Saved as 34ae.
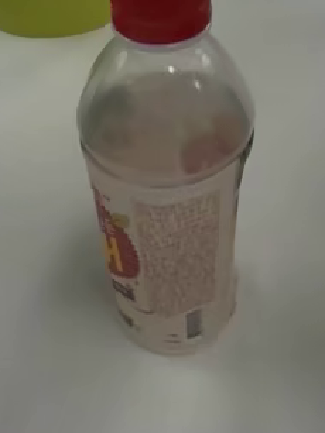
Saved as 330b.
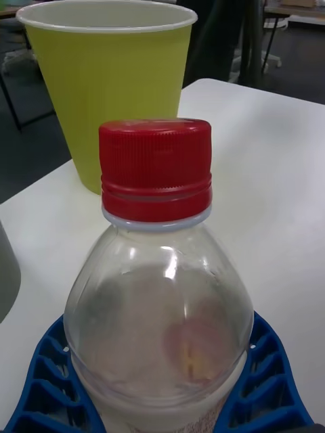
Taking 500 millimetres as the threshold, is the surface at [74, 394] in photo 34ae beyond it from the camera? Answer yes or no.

No

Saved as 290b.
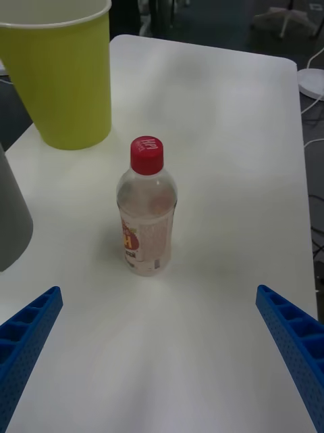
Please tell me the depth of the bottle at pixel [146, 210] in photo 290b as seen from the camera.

About 273 millimetres

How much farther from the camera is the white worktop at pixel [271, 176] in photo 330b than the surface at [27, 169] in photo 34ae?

82 millimetres

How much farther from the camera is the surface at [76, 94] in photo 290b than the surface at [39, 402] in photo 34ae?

159 millimetres

